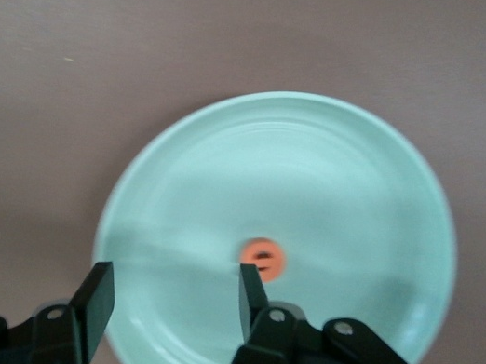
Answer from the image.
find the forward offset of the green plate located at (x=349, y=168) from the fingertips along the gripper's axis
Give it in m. 0.049
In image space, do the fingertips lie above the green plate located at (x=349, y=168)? no
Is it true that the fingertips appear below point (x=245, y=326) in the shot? no
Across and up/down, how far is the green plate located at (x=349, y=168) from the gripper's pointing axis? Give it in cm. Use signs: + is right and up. 9.7, 4.4
